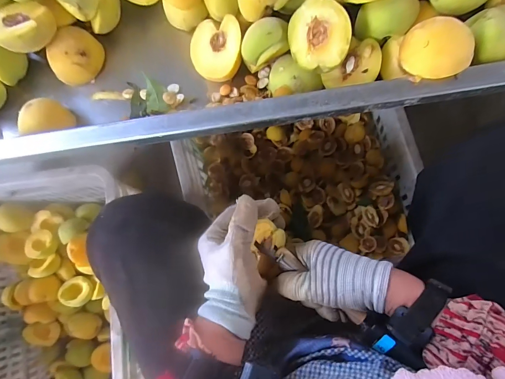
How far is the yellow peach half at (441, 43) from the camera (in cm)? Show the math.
Edge pixels: (400, 47), (475, 46)
Actual span ≈ 6.7 cm
Span in pixels = √((475 - 400)² + (47 - 46)²) = 75 px
Focal length ≈ 310 px
Distance = focal length · actual span / span in pixels = 310 · 6.7 / 75 = 27.7 cm
